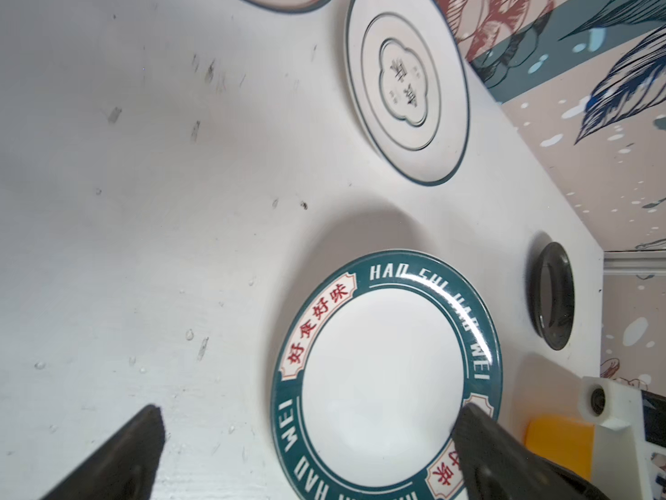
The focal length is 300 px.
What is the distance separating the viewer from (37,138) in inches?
4.97

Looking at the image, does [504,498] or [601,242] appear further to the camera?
[601,242]

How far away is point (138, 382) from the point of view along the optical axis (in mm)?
149

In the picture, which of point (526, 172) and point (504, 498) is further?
point (526, 172)

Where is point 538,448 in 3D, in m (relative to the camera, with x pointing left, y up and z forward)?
(-0.258, -0.234, 0.415)

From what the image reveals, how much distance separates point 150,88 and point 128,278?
96mm

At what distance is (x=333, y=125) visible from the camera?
240mm

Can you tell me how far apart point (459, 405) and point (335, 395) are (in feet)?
0.34

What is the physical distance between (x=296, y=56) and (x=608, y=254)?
0.88 m

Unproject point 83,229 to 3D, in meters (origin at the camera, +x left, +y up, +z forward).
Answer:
(0.119, 0.009, 0.136)

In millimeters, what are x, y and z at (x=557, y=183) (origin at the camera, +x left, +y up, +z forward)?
(-401, 113, 583)

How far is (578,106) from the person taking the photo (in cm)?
43.7

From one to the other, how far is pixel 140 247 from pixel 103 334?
42 mm

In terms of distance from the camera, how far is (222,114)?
182 millimetres

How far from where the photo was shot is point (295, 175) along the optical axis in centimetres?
21.6

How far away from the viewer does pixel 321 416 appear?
8.25 inches

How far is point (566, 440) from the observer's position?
397 millimetres

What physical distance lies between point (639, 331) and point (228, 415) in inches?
35.22

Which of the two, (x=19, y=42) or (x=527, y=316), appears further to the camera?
(x=527, y=316)

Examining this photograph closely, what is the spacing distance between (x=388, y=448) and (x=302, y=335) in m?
0.11

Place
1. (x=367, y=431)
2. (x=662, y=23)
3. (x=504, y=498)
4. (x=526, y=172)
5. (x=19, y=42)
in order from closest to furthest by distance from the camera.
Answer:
(x=504, y=498), (x=19, y=42), (x=367, y=431), (x=662, y=23), (x=526, y=172)

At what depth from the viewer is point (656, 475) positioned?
225 millimetres

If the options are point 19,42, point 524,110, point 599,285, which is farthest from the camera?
point 599,285
